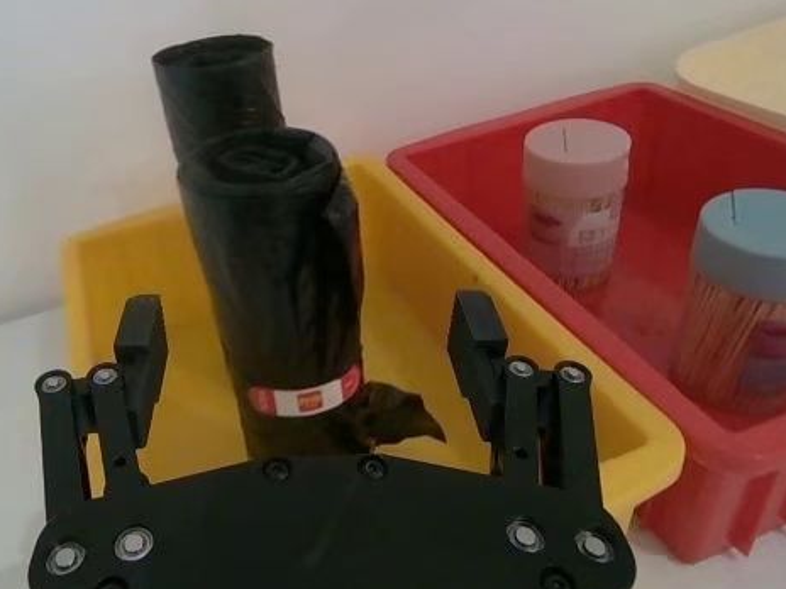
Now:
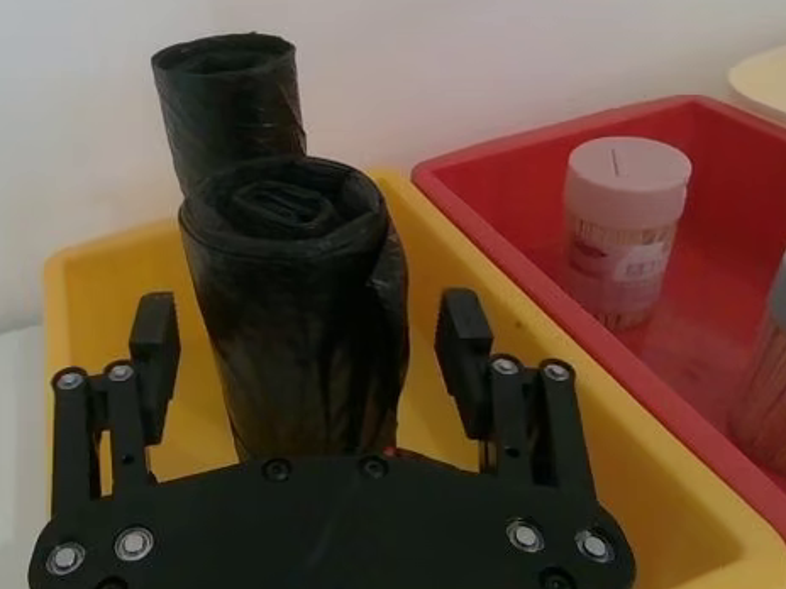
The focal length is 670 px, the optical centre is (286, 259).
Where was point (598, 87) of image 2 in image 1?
[558, 77]
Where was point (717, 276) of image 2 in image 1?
[668, 244]
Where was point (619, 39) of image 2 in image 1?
[574, 34]
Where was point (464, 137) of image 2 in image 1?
[436, 126]
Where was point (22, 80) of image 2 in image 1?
[37, 83]
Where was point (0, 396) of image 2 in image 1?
[21, 371]
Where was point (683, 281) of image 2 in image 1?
[637, 250]
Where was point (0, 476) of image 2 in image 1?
[25, 438]
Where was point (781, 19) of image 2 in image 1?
[726, 12]
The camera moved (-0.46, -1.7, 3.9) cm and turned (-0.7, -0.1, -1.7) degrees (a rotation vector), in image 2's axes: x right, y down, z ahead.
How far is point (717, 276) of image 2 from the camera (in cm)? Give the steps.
In image 1: (668, 244)
Lens distortion: small
Corrected for the turn = (668, 244) rotated by (0.7, 0.1, 1.7) degrees = (670, 247)
Disparity in x = 670 − 717 = -47 px
Pixels from centre = 670 − 286 = 384 px
Depth = (focal length × move right − pixels from centre × move ahead) ÷ disparity = (670 × (-0.46) − 384 × 3.9) ÷ (-47) = (-308.2 − 1497.6) ÷ (-47) = -1805.8 ÷ (-47) = 38.4 cm
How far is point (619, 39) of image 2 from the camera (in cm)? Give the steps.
In image 1: (574, 34)
Lens distortion: small
Corrected for the turn = (574, 34) rotated by (0.7, 0.1, 1.7) degrees = (583, 33)
Disparity in x = 583 − 619 = -36 px
Pixels from centre = 583 − 286 = 297 px
Depth = (focal length × move right − pixels from centre × move ahead) ÷ disparity = (670 × (-0.46) − 297 × 3.9) ÷ (-36) = (-308.2 − 1158.3) ÷ (-36) = -1466.5 ÷ (-36) = 40.7 cm
